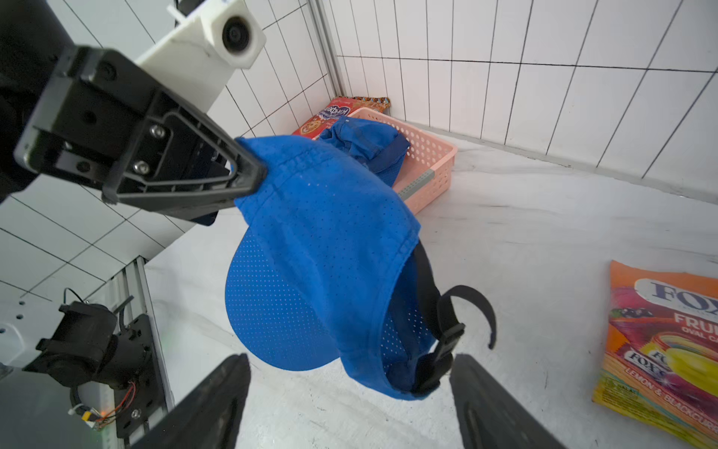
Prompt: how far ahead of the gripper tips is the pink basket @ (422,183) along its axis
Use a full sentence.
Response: The forward offset of the pink basket from the gripper's fingertips along the tool axis is 32.8 cm.

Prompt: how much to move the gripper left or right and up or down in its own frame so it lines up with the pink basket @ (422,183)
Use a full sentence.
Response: To line the gripper up with the pink basket @ (422,183) in its own frame, it should move 11.6 cm right and 3.7 cm down.

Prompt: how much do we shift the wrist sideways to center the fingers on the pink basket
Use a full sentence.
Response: The side-to-side move that centers the gripper on the pink basket is 11.6 cm right.

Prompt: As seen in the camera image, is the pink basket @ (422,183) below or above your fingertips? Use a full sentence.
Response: The pink basket @ (422,183) appears above the fingertips in the camera image.

